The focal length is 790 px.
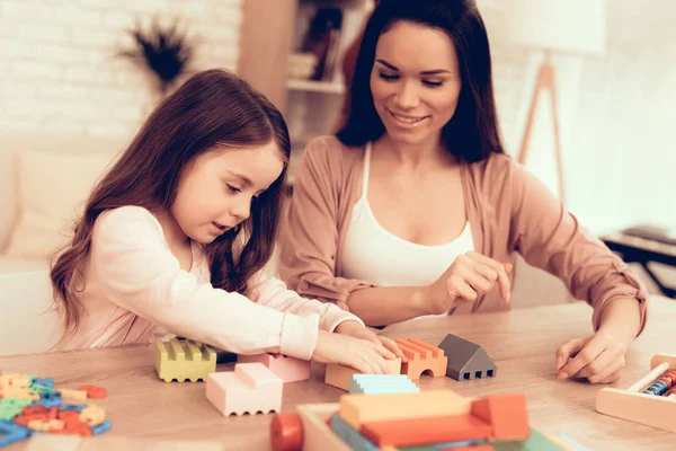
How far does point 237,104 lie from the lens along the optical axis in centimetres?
130

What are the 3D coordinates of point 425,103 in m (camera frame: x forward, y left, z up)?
(1.61, -0.18, 0.25)

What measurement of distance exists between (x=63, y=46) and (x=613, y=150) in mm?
2557

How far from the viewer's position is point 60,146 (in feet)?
10.3

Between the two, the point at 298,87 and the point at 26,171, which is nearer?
the point at 26,171

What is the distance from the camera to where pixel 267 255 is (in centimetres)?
146

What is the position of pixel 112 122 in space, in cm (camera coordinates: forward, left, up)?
(358, 103, 47)

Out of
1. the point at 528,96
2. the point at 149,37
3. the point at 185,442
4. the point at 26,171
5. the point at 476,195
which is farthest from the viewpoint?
the point at 528,96

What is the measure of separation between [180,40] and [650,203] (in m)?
2.25

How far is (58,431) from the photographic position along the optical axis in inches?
32.7

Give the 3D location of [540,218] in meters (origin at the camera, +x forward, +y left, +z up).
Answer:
(1.76, -0.45, 0.02)

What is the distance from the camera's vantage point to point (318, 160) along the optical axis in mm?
1773

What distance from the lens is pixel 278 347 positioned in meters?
1.11

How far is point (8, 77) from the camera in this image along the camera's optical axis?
3.29m

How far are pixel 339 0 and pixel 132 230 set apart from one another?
2.88 m

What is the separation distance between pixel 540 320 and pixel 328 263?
18.1 inches

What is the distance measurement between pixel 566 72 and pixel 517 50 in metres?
0.48

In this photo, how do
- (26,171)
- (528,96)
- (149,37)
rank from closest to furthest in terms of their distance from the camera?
(26,171), (149,37), (528,96)

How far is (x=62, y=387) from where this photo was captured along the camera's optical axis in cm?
99

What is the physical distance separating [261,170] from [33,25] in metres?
2.44

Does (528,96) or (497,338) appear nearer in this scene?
(497,338)

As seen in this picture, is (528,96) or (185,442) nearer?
(185,442)

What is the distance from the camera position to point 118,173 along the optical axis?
1298 mm
